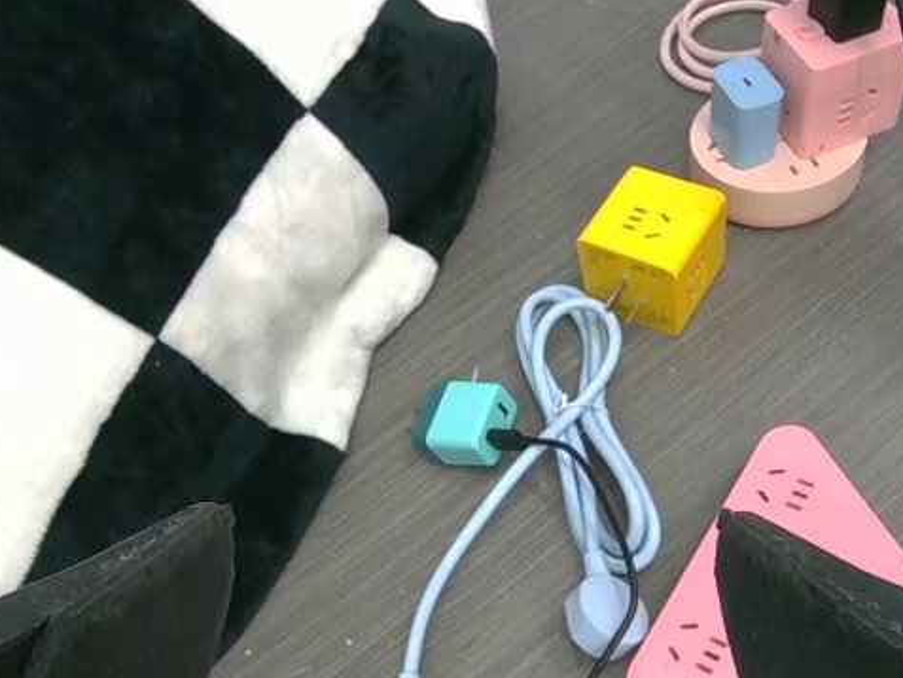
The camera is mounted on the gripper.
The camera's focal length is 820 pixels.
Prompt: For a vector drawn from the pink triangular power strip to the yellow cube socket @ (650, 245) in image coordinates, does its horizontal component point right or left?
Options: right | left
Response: left

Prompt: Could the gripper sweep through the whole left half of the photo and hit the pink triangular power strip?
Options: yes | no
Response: no

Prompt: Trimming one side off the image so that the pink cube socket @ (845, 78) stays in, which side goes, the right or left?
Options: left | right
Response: left

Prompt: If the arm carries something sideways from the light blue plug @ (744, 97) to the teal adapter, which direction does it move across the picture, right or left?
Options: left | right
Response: left

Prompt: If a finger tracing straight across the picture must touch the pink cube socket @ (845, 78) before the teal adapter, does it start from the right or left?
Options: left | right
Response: right

